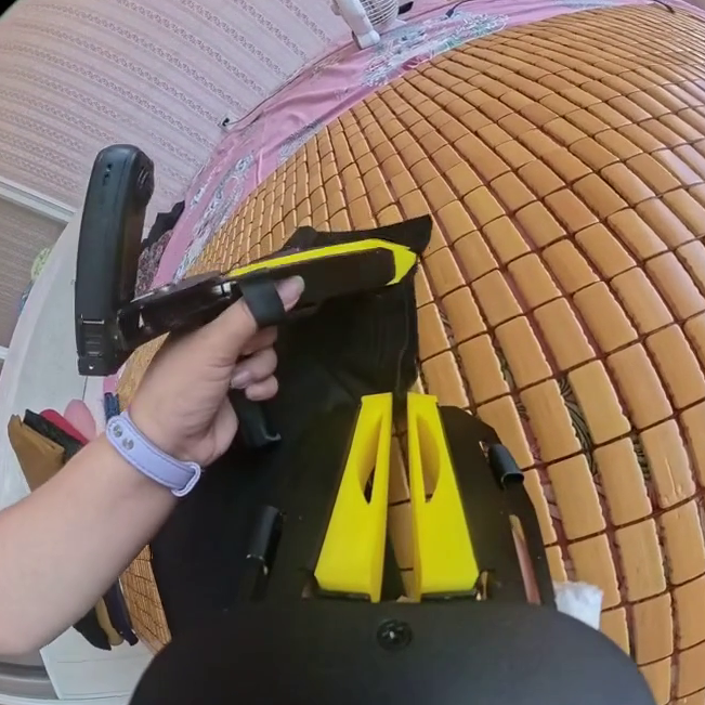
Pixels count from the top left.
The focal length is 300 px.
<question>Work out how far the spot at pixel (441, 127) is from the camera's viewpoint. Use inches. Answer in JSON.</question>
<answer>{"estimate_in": 10.2}</answer>
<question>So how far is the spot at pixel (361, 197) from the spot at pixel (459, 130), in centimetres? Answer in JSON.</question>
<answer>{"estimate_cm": 11.8}</answer>
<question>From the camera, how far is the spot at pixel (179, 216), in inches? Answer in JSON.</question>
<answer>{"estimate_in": 43.2}</answer>
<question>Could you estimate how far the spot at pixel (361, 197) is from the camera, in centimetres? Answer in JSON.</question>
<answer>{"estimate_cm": 28.9}</answer>
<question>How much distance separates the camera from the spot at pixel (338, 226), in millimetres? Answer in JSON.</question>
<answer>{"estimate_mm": 293}</answer>
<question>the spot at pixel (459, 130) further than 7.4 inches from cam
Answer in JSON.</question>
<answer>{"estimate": true}</answer>
